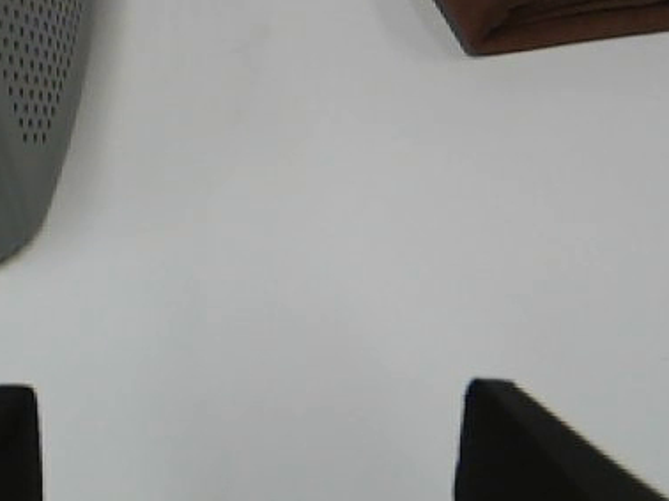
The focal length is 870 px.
Question: Depth estimate for the point at (545, 119), please.
Answer: Depth: 51.8 cm.

Question: How far is the point at (280, 55) from me, looking through this camera?
Answer: I'd say 54.5 cm.

Question: What's the camera depth reading for the point at (280, 43)?
Answer: 55.3 cm or so.

Question: Estimate how far the point at (280, 43) lies from the point at (379, 36) in the physical scene.
Answer: Best guess: 6.3 cm.

Question: How far into the scene is the point at (554, 280), counting from the camera?
Answer: Close to 44.8 cm.

Question: Between the point at (280, 55) and the point at (554, 280), how far is it?
Answer: Around 22.0 cm, point to point.

Question: distance camera the point at (498, 78)
Answer: Approximately 53.8 cm.

